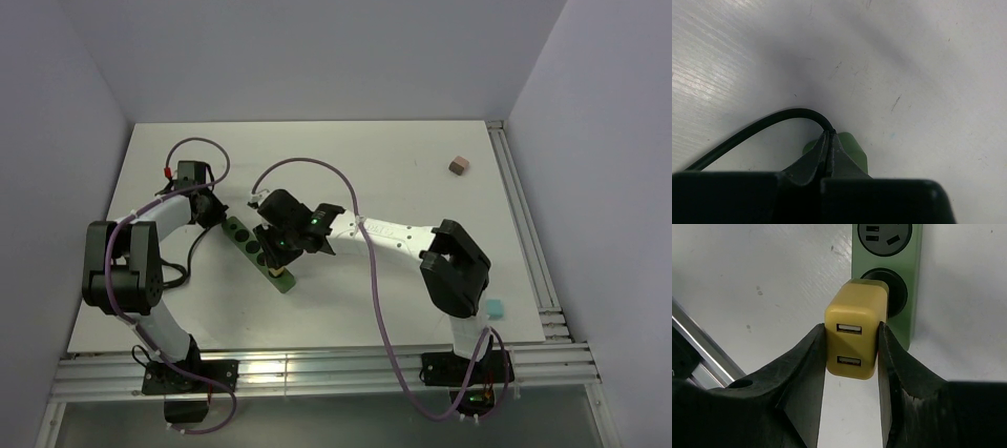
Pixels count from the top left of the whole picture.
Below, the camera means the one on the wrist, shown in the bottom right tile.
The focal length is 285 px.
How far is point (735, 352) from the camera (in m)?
0.29
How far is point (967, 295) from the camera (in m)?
0.21
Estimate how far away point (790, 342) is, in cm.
26.8
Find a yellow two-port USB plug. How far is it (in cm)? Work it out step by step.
Position in the image: (855, 337)
Endpoints: (825, 326), (877, 330)
Apparent size = sqrt((877 - 825)**2 + (330 - 326)**2) = 52 px
Actual size ~ 2.5 cm
Depth = focal length * actual size / apparent size = 285 * 2.5 / 52 = 13.7 cm
